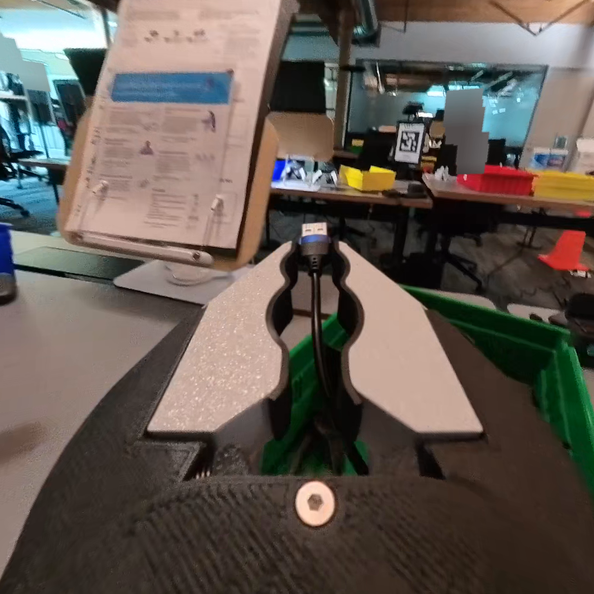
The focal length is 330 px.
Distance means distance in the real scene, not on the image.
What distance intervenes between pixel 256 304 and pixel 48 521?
5.8 cm

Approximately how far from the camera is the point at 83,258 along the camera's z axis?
0.707m

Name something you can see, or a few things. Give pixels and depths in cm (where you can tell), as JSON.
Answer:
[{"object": "green bin", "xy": [517, 357], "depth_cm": 35.3}, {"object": "USB cable", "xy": [313, 242]}]

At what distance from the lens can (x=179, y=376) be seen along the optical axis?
77 mm

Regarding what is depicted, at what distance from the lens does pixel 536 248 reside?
3291mm

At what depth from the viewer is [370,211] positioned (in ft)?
5.478

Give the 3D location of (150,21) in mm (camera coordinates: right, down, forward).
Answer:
(-243, -461, 529)

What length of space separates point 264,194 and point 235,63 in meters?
0.215

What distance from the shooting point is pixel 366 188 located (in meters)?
1.716

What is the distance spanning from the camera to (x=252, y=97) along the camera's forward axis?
0.470m

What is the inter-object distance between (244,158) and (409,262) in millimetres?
1846

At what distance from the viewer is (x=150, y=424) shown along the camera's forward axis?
0.068 m

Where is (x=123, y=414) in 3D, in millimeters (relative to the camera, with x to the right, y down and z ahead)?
(-34, 23, 70)

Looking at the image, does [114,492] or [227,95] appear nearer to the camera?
[114,492]

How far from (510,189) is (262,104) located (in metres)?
1.518

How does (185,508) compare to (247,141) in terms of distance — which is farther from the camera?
(247,141)

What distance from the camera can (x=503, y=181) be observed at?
4.877 ft
